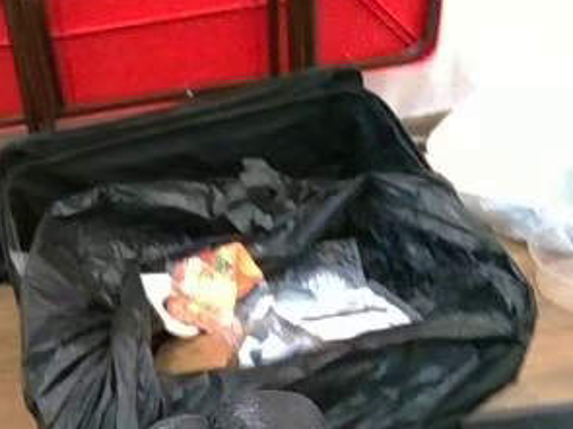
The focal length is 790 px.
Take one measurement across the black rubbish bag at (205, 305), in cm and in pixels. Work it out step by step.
Real span ≈ 48.2 cm
Opposite edges: (22, 328), (515, 267)
Span in pixels = √((515 - 22)² + (328 - 267)²) = 497 px
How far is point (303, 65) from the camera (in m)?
1.136
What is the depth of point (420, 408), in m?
0.742
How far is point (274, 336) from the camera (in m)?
0.819
